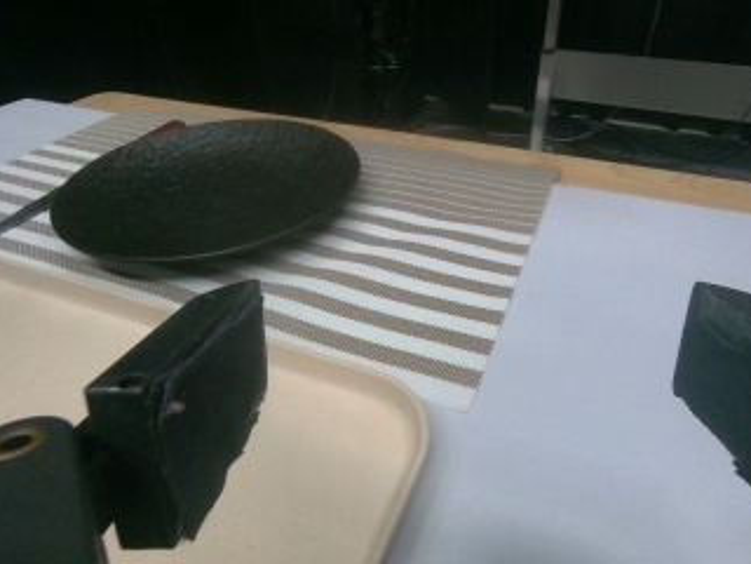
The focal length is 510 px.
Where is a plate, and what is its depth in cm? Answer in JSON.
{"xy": [200, 193], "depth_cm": 37.6}
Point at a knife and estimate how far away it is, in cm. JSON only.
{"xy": [26, 212], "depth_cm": 37.0}
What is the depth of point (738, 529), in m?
0.186
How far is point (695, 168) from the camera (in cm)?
174.5
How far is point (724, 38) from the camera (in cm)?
159.5
